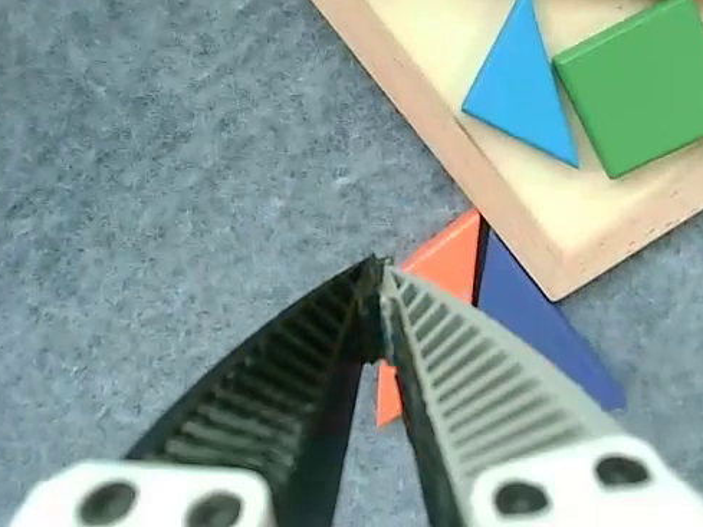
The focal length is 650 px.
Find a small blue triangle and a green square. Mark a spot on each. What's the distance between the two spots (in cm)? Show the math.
Small blue triangle: at (513, 96), depth ~ 16.6 cm
Green square: at (644, 82), depth ~ 16.1 cm
Gap in the image plane ~ 3.2 cm
Depth gap = 16.6 - 16.1 = 0.5 cm
Total distance = sqrt(gap in the image plane**2 + depth gap**2) = sqrt(3.2**2 + 0.5**2) = 3.2 cm
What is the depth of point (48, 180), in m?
0.194
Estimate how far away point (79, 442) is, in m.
0.220
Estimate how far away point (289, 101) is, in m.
0.180
